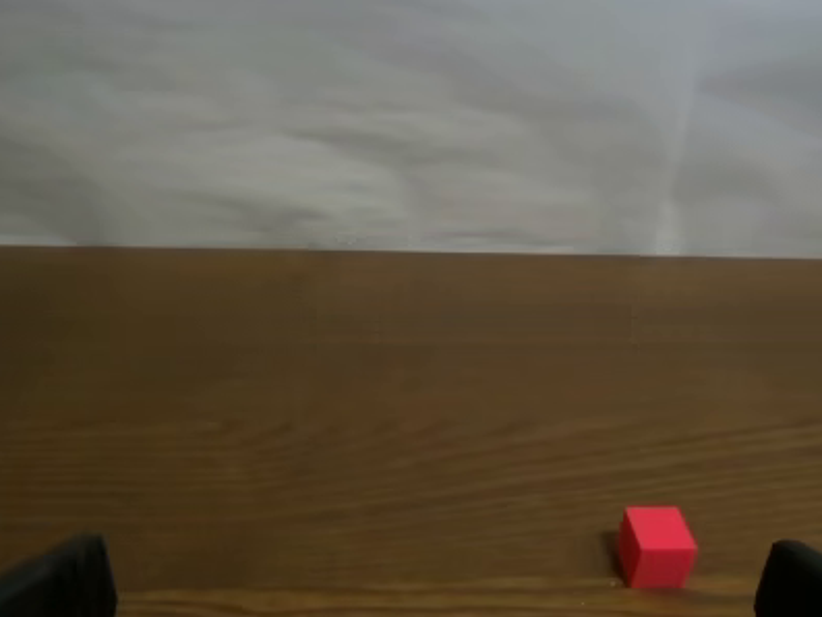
Check this for me: is the red cube @ 659,549 narrower than 17 mm? Return a boolean.

False

To get the red cube @ 659,549 to the horizontal middle of the wrist-camera image, which way does it need to be moved sideways?

left

